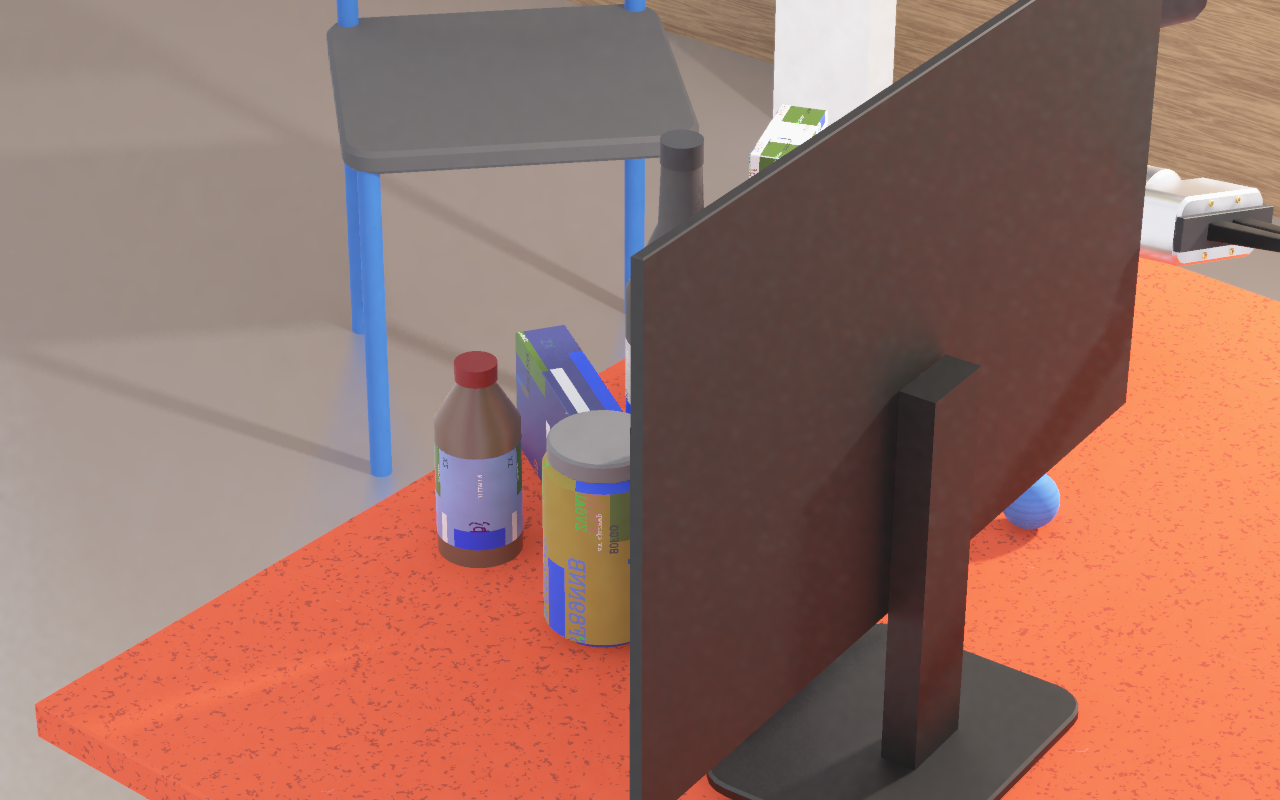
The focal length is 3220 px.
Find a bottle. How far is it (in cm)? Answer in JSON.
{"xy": [478, 468], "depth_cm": 222.1}
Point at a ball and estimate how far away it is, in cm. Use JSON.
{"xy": [1035, 505], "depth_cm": 228.2}
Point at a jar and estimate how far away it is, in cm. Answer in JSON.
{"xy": [587, 528], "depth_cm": 212.5}
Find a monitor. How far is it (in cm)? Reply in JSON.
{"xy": [879, 415], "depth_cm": 191.0}
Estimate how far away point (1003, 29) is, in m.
1.897
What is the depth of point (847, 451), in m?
1.889
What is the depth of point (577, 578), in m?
2.147
